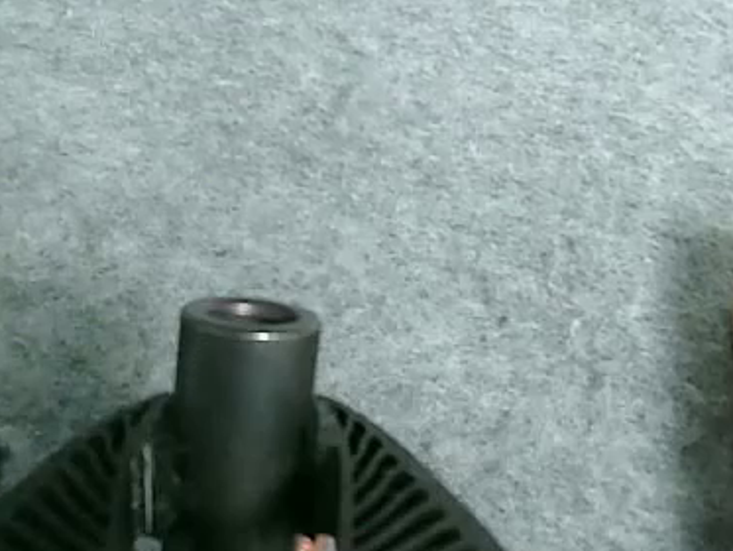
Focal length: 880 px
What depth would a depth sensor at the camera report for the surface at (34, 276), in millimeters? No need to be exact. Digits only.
220

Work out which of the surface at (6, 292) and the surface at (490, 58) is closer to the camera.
surface at (6, 292)

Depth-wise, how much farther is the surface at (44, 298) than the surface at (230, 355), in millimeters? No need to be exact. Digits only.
106

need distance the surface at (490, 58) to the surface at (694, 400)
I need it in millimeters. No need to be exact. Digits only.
143

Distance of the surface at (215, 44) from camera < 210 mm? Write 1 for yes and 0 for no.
0

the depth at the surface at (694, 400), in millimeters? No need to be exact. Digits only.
242

